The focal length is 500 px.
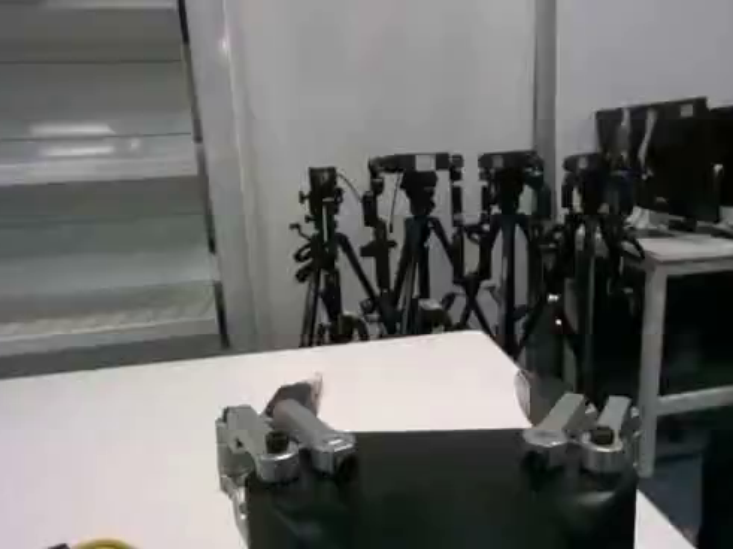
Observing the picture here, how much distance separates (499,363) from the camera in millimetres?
663

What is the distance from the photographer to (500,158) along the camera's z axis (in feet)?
4.483

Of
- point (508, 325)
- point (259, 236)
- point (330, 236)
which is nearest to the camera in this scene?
point (330, 236)

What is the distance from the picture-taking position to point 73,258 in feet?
4.887

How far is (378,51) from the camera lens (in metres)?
1.697

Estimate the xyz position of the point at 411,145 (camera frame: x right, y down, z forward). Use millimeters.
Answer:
(163, -460, 1769)

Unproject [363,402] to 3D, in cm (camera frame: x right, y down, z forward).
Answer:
(-0.2, 15.2, 59.1)

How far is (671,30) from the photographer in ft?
5.860

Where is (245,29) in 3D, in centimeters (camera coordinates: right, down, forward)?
(-38.1, -78.1, 162.3)

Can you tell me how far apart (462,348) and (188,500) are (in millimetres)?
421

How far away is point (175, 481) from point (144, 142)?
4.157 ft

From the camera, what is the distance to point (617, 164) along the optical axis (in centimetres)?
128.0

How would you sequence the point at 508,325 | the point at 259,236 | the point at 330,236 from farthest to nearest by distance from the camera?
1. the point at 259,236
2. the point at 508,325
3. the point at 330,236

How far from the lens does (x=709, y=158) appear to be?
1278 mm

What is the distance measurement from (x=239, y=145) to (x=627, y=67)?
4.769 ft

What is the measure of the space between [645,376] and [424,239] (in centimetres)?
77.4

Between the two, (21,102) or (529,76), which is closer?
(21,102)

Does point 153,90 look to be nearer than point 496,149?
Yes

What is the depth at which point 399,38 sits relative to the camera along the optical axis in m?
1.698

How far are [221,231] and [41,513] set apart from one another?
901mm

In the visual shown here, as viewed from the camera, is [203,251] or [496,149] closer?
[203,251]

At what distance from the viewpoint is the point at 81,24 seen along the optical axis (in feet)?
3.983

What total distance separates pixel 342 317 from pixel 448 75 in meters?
1.018
